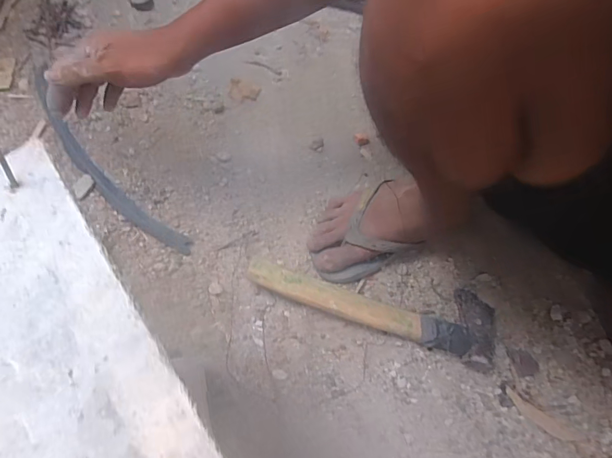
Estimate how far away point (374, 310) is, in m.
0.488
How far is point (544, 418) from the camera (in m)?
0.480
